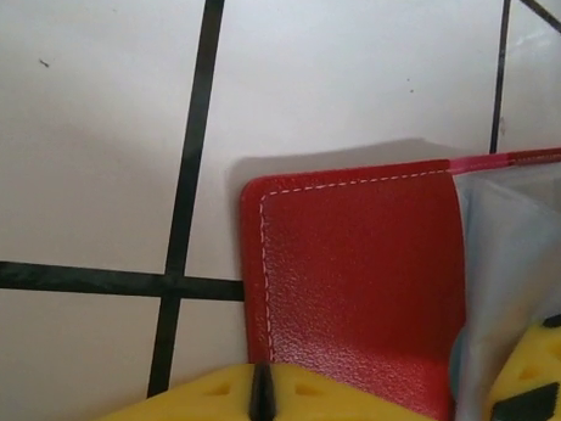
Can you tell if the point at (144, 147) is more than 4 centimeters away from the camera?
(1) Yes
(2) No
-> (1) Yes
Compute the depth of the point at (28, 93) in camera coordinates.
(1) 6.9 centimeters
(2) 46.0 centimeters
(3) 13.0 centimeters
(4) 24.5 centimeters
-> (1) 6.9 centimeters
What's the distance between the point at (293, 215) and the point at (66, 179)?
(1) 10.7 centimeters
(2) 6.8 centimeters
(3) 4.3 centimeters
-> (3) 4.3 centimeters
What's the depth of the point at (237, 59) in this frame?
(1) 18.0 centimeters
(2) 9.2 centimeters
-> (2) 9.2 centimeters
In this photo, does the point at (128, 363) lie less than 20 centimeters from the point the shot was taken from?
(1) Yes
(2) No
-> (1) Yes
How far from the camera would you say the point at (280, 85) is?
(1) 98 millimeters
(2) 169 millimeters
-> (1) 98 millimeters
